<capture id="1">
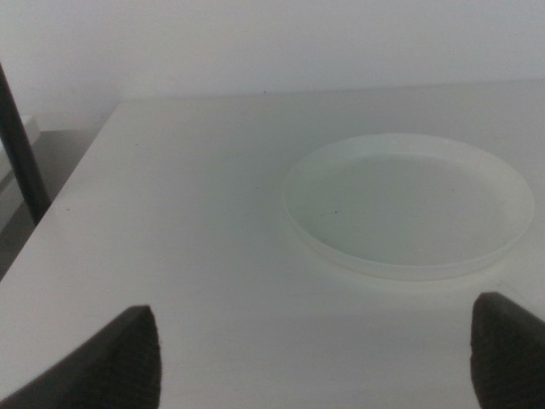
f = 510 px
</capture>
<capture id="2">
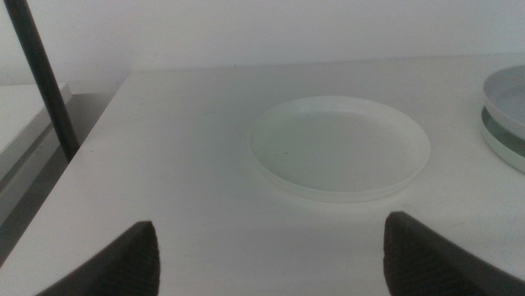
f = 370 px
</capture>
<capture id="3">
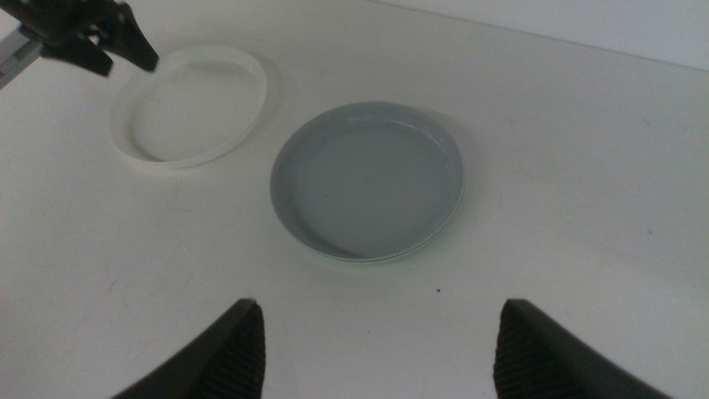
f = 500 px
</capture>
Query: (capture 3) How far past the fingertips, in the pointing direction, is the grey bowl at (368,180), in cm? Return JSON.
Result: {"result_cm": 36.4}
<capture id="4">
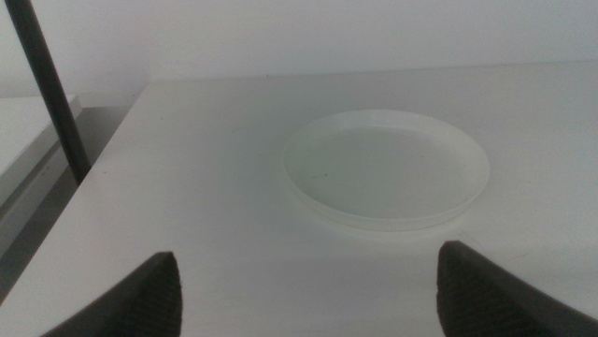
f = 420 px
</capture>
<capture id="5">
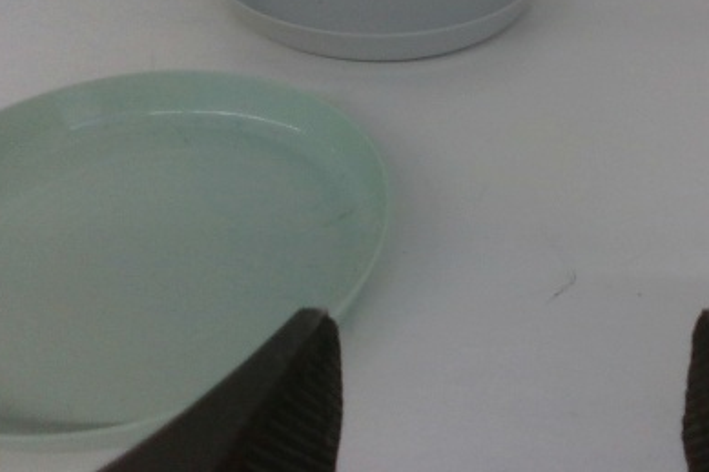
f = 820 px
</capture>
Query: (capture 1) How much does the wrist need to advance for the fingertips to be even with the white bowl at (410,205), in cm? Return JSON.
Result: {"result_cm": 27.7}
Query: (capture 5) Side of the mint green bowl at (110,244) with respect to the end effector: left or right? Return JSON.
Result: {"result": "left"}
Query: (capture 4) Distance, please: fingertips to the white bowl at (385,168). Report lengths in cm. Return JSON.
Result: {"result_cm": 29.9}
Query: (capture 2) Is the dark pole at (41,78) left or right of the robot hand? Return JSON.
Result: {"result": "left"}
